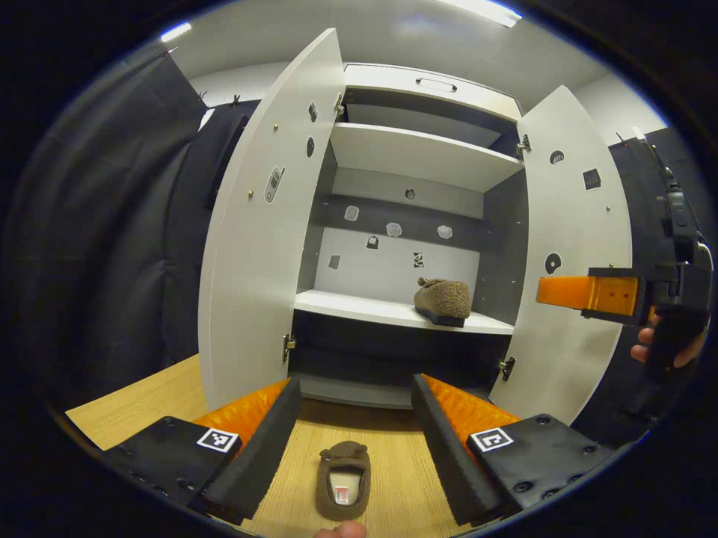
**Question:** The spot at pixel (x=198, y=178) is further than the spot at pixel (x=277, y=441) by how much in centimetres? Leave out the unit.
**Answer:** 76.0

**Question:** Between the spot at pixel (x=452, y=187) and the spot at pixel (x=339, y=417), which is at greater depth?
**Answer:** spot at pixel (x=452, y=187)

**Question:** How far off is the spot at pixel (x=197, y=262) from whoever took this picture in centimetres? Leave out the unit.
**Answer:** 92.1

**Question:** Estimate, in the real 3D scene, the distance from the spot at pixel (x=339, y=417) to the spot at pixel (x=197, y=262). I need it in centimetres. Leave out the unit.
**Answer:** 93.9

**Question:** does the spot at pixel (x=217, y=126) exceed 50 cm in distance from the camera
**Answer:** Yes

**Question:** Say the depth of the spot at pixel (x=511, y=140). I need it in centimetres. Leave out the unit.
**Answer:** 49.7

